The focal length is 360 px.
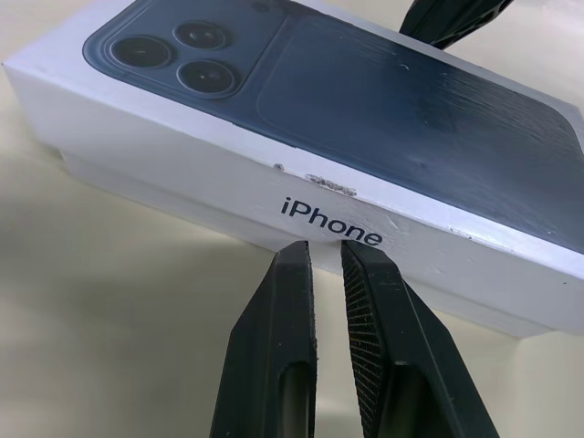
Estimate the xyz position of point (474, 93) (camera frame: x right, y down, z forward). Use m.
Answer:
(0.071, -0.049, 0.138)

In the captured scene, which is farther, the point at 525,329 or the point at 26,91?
the point at 525,329

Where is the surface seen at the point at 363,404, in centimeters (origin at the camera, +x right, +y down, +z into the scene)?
(1.4, 3.7, 7.2)

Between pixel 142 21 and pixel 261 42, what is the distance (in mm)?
36

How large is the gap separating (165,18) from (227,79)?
1.30 inches

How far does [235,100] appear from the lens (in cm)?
9.6

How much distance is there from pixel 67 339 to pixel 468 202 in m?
0.117

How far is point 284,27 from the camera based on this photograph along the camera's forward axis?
0.126 metres

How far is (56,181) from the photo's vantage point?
0.400ft

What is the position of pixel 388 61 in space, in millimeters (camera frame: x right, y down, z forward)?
(36, -60, 134)

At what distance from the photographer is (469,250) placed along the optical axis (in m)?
0.095

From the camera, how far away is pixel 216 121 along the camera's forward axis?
9.0cm

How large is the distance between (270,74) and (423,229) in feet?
0.206

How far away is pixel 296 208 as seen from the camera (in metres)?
0.098

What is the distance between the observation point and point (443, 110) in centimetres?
12.4

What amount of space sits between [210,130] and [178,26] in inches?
1.81

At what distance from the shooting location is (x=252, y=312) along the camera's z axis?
0.069 meters

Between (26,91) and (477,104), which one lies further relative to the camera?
(477,104)

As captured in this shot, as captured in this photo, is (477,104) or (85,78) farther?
(477,104)

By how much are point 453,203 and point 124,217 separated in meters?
0.103

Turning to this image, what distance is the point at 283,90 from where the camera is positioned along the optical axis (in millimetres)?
104
